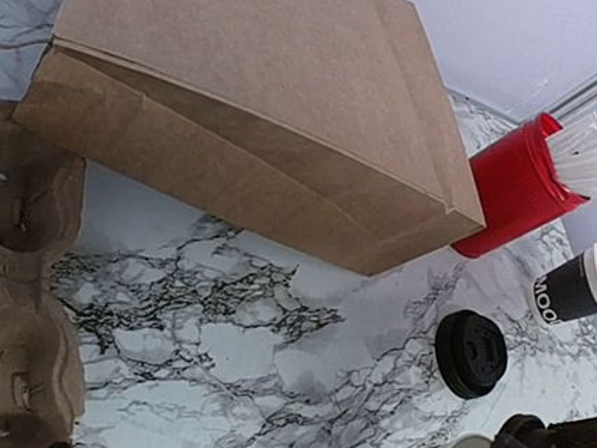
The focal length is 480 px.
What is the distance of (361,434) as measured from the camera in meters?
0.34

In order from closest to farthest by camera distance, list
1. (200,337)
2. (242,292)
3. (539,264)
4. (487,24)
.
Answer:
(200,337) < (242,292) < (487,24) < (539,264)

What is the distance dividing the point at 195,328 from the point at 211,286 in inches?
1.34

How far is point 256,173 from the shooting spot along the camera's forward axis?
11.01 inches

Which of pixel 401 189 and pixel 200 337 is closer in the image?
pixel 401 189

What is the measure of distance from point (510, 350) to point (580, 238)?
411mm

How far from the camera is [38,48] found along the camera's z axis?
31.8cm

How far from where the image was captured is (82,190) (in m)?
0.26

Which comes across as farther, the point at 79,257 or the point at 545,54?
the point at 545,54

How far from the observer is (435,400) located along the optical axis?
40.2cm

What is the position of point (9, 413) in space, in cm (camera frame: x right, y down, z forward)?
(-15.7, 10.4, 21.2)

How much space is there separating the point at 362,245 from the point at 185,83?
20.2cm

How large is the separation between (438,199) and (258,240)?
142 millimetres

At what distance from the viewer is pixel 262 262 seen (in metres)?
0.36

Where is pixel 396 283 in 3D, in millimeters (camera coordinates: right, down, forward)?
(91, 55, 434)

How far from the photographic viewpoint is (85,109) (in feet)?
0.75

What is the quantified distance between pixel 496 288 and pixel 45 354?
486 millimetres

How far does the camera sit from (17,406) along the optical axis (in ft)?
0.71

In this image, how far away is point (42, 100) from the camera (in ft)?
0.72

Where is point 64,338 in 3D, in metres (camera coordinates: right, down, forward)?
(-0.118, 0.058, 0.215)

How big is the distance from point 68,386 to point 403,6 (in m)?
0.43

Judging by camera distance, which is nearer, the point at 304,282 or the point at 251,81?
the point at 251,81

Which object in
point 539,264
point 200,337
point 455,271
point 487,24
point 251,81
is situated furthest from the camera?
point 539,264
